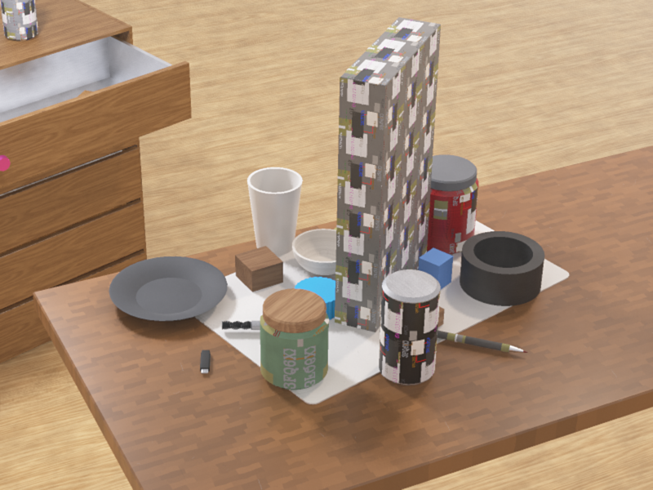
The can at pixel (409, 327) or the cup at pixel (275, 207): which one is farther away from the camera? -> cup
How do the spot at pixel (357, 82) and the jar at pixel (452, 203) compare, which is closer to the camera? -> spot at pixel (357, 82)
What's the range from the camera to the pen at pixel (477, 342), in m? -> 1.63
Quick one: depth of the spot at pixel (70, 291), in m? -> 1.73
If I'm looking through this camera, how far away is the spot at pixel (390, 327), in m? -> 1.53
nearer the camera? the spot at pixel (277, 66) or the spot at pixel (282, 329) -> spot at pixel (282, 329)
